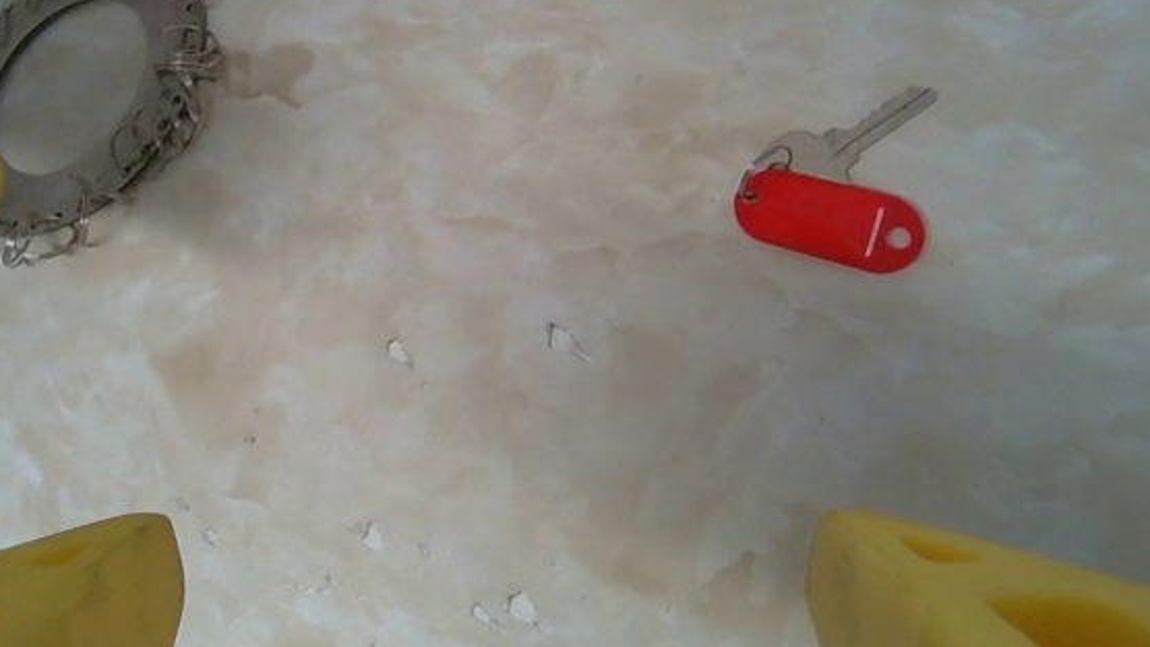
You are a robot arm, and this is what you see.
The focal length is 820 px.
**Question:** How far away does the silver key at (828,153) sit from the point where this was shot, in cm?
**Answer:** 22.9

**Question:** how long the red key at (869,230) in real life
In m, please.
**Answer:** 0.050

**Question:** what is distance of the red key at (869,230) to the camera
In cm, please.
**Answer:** 21.3

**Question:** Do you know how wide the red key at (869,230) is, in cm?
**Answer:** 2.1

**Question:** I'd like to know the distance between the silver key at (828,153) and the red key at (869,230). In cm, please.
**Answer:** 2.7

